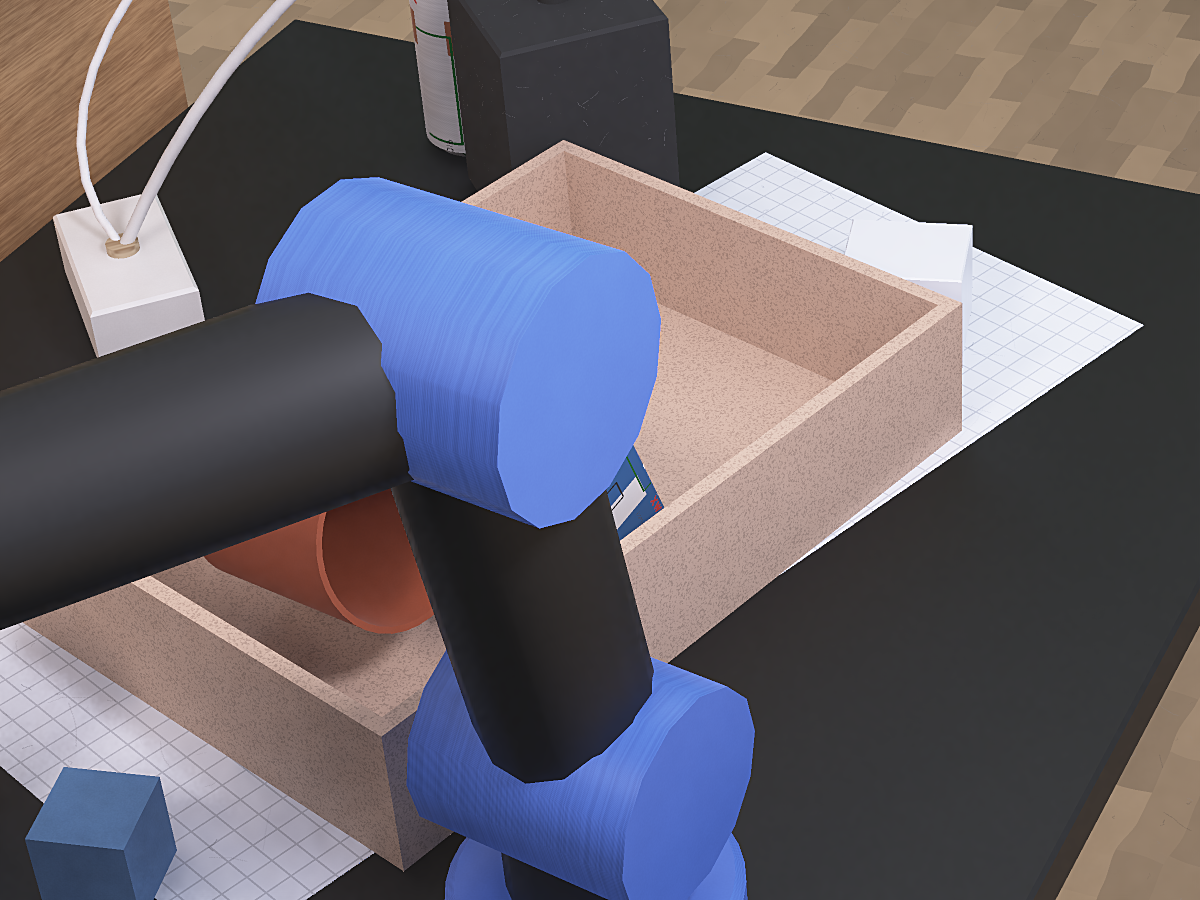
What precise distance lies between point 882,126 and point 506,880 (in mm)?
1820

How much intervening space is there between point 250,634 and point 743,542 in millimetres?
229

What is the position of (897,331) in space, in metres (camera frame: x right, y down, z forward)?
(0.144, -0.057, 1.317)

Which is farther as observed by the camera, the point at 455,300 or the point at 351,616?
the point at 351,616

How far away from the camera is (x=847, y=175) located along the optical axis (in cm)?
153.2

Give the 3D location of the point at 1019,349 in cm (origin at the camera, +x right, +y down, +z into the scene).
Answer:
(21.3, -5.1, 138.4)

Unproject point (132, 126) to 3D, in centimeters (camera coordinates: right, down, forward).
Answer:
(-30.7, -21.2, 179.2)

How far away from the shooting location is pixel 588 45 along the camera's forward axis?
1421mm

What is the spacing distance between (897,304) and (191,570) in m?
0.359

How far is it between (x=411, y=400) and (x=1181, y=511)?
55.0cm

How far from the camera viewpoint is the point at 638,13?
1.431 m

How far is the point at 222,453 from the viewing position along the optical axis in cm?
82.2

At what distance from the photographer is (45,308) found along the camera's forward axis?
1484mm

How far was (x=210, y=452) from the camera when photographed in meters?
0.821

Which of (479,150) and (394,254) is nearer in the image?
(394,254)

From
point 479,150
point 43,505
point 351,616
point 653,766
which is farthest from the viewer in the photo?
point 479,150

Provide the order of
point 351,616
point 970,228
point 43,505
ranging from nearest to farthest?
point 43,505 → point 351,616 → point 970,228

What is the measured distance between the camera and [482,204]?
1.396 metres

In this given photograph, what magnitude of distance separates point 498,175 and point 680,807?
0.566 m

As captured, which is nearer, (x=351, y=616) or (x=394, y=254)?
(x=394, y=254)

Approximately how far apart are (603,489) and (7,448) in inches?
7.48

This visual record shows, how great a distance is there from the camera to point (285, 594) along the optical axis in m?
1.185

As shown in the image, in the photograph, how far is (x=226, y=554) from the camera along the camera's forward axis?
47.36 inches
